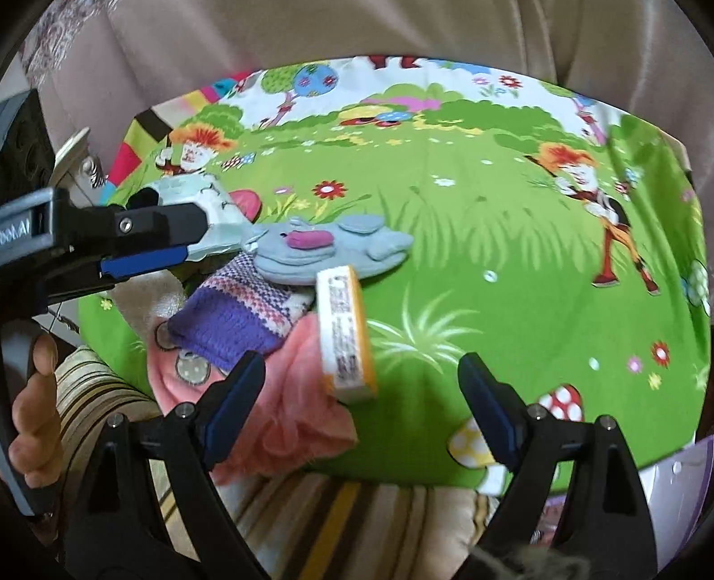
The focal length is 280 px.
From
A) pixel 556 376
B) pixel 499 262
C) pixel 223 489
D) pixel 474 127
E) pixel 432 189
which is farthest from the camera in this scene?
pixel 474 127

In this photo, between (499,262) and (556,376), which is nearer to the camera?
(556,376)

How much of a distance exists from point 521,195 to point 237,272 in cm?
28.6

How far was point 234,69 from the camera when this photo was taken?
17.16 inches

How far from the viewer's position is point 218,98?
1.413ft

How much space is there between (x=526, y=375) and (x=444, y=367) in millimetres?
62

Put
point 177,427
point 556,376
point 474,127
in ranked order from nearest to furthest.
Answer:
1. point 177,427
2. point 556,376
3. point 474,127

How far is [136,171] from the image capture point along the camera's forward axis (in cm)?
29.5

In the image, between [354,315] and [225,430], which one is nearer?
[225,430]

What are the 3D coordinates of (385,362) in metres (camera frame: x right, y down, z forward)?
(0.019, 0.051, 0.187)

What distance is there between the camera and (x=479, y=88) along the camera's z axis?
36.7 centimetres

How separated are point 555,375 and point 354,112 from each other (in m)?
0.46

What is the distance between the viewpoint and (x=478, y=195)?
254mm

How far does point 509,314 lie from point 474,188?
14.6cm

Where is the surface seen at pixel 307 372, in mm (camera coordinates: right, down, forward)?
(-30, 50, 158)

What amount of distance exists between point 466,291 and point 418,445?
0.12 metres

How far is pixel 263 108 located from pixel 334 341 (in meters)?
0.53

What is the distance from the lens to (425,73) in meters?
0.39

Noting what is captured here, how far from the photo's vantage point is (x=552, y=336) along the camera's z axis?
0.567 ft

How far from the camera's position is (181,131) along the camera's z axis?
35.0 cm

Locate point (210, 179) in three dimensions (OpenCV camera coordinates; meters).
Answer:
(-0.151, -0.111, 0.238)

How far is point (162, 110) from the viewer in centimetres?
32.2

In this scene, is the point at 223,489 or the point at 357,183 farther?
the point at 357,183
